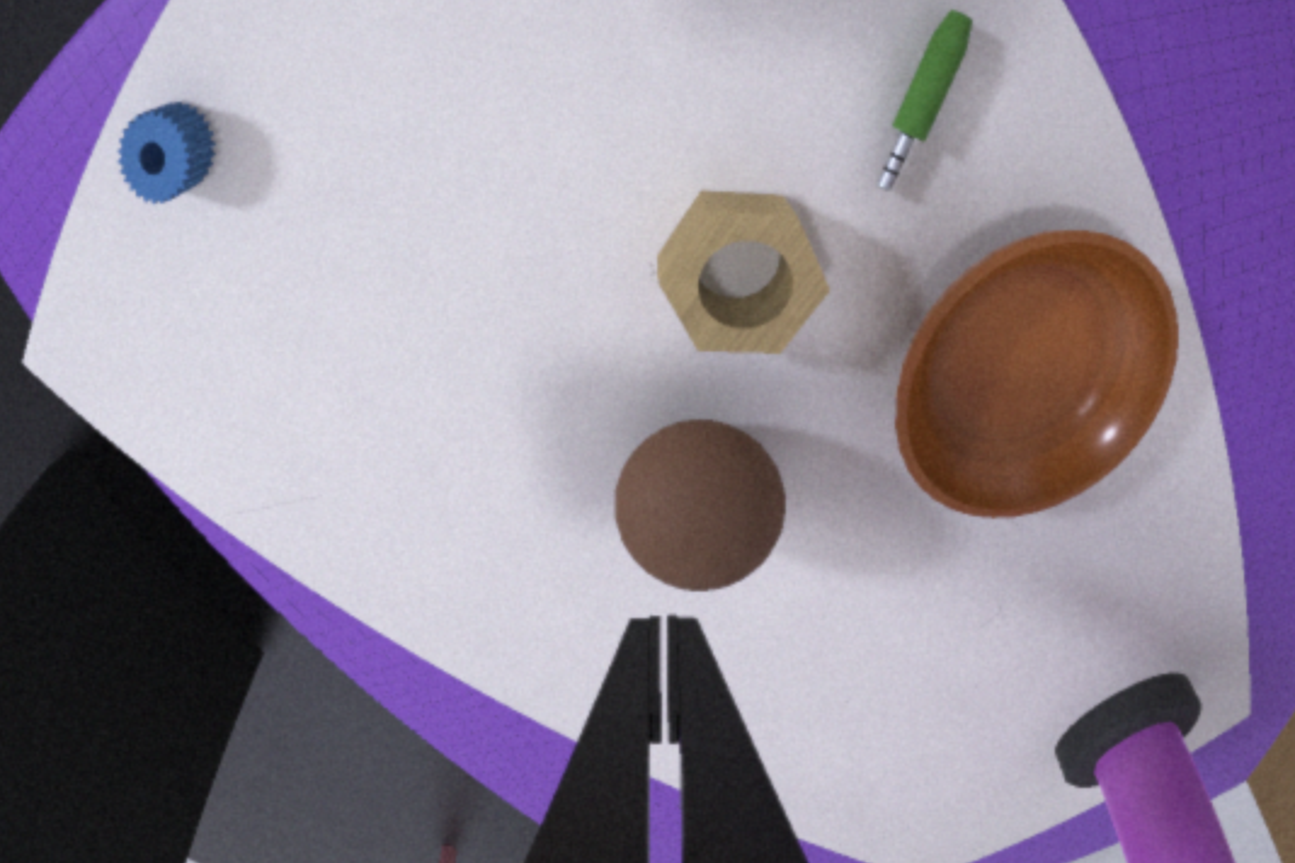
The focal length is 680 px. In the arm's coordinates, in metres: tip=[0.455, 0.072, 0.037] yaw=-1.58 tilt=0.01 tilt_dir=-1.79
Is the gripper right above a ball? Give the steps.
Ball: pixel (699, 505)
Going straight down, the gripper lands at: (659, 487)
Error right in the picture: about 0.008 m
Error up in the picture: about -0.001 m
Picture right, in the arm's axes = (cos(yaw), sin(yaw)) = (cos(-1.58), sin(-1.58)) = (-0.009, -1.000)
Picture up, in the arm's axes = (-sin(yaw), cos(yaw)) = (1.000, -0.009)
Move = error right * picture right + error up * picture up = 0.008 * (-0.009, -1.000) + (-0.001) * (1.000, -0.009) = (-0.001, -0.008) m
Target = tip + move = (0.455, 0.072) + (-0.001, -0.008) = (0.454, 0.064) m
Length of the move = sqrt((-0.001)^2 + (-0.008)^2) = 0.008 m
Lined up (within 0.02 m)? 0.008 < 0.02, so yes
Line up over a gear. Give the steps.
Gear: pixel (180, 146)
Going straight down, the gripper lands at: (659, 487)
Error right in the picture: about -0.108 m
Error up in the picture: about 0.084 m
Picture right, in the arm's axes = (cos(yaw), sin(yaw)) = (cos(-1.58), sin(-1.58)) = (-0.009, -1.000)
Picture up, in the arm's axes = (-sin(yaw), cos(yaw)) = (1.000, -0.009)
Move = error right * picture right + error up * picture up = -0.108 * (-0.009, -1.000) + 0.084 * (1.000, -0.009) = (0.085, 0.107) m
Target = tip + move = (0.455, 0.072) + (0.085, 0.107) = (0.540, 0.179) m
Length of the move = sqrt(0.085^2 + 0.107^2) = 0.137 m
Lined up before the move (within 0.02 m)? 0.137 >= 0.02, so no
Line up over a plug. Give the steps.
Plug: pixel (927, 90)
Going straight down, the gripper lands at: (659, 487)
Error right in the picture: about 0.057 m
Error up in the picture: about 0.085 m
Picture right, in the arm's axes = (cos(yaw), sin(yaw)) = (cos(-1.58), sin(-1.58)) = (-0.009, -1.000)
Picture up, in the arm's axes = (-sin(yaw), cos(yaw)) = (1.000, -0.009)
Move = error right * picture right + error up * picture up = 0.057 * (-0.009, -1.000) + 0.085 * (1.000, -0.009) = (0.084, -0.058) m
Target = tip + move = (0.455, 0.072) + (0.084, -0.058) = (0.539, 0.014) m
Length of the move = sqrt(0.084^2 + (-0.058)^2) = 0.102 m
Lined up before the move (within 0.02 m)? 0.102 >= 0.02, so no
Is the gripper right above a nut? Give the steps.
Nut: pixel (755, 311)
Going straight down, the gripper lands at: (659, 487)
Error right in the picture: about 0.023 m
Error up in the picture: about 0.032 m
Picture right, in the arm's axes = (cos(yaw), sin(yaw)) = (cos(-1.58), sin(-1.58)) = (-0.009, -1.000)
Picture up, in the arm's axes = (-sin(yaw), cos(yaw)) = (1.000, -0.009)
Move = error right * picture right + error up * picture up = 0.023 * (-0.009, -1.000) + 0.032 * (1.000, -0.009) = (0.032, -0.023) m
Target = tip + move = (0.455, 0.072) + (0.032, -0.023) = (0.487, 0.049) m
Length of the move = sqrt(0.032^2 + (-0.023)^2) = 0.039 m
Lined up (within 0.02 m)? 0.039 >= 0.02, so no
